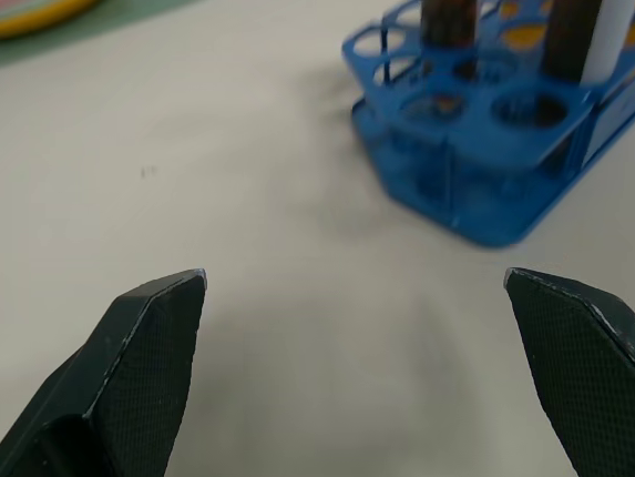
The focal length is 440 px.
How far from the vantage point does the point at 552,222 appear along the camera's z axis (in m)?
0.188

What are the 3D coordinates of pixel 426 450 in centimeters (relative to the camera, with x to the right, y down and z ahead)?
(3.1, 6.0, 12.3)

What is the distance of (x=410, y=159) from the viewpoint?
220 mm

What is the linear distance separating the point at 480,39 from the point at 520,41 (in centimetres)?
1.9

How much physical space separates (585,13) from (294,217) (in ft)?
0.461

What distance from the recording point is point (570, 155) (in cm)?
18.4

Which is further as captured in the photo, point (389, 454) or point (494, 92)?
point (494, 92)

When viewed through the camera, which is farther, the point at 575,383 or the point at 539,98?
the point at 539,98

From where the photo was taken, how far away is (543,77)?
0.597 feet

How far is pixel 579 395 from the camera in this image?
0.243 ft

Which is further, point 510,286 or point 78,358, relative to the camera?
point 510,286

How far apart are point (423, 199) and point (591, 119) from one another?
0.073 metres

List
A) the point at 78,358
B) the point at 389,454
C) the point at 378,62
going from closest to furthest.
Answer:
the point at 78,358 → the point at 389,454 → the point at 378,62

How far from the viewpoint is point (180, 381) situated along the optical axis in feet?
0.271

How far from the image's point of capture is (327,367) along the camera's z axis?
14.9 centimetres

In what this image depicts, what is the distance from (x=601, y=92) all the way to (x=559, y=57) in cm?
2.1

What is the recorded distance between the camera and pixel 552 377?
0.083 m

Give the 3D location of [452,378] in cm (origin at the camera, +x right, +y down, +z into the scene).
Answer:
(4.3, 4.5, 13.9)

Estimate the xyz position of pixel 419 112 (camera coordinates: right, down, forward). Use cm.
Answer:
(4.4, -5.5, 19.1)

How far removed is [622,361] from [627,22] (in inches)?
5.83

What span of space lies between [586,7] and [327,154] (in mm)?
131

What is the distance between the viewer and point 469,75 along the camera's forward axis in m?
0.203

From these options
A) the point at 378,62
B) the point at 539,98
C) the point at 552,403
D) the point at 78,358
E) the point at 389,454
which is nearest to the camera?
the point at 78,358
